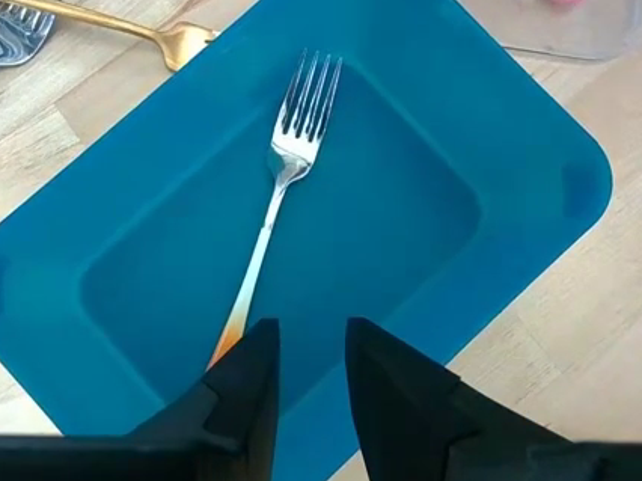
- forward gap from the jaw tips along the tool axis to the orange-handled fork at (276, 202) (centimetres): 11.3
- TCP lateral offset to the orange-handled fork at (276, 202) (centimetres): left 0.6
